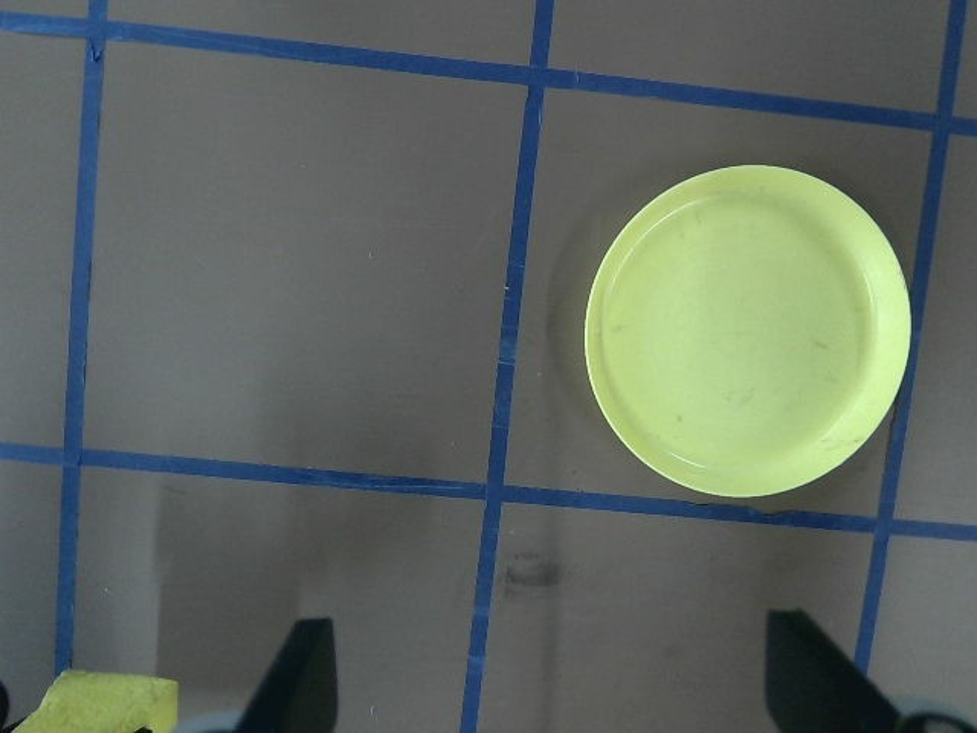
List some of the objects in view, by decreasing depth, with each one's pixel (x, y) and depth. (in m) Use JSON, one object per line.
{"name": "yellow-green plate", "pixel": [747, 330], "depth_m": 0.405}
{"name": "yellow sponge", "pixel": [77, 701], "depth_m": 0.356}

